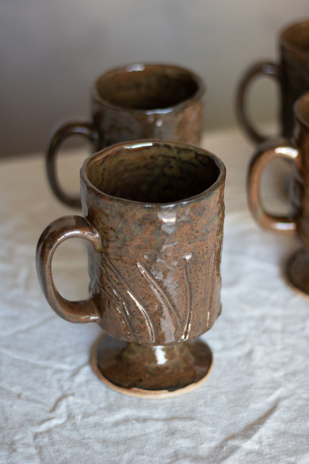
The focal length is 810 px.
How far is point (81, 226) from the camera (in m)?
0.429
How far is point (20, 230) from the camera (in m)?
0.606
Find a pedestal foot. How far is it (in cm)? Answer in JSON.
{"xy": [151, 366], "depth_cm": 47.6}
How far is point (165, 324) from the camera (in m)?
0.442
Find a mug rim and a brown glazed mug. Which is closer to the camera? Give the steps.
Mug rim: at (149, 143), depth ~ 46.8 cm
Brown glazed mug: at (146, 263), depth ~ 42.5 cm
Comparison: 42.5 < 46.8
Answer: brown glazed mug
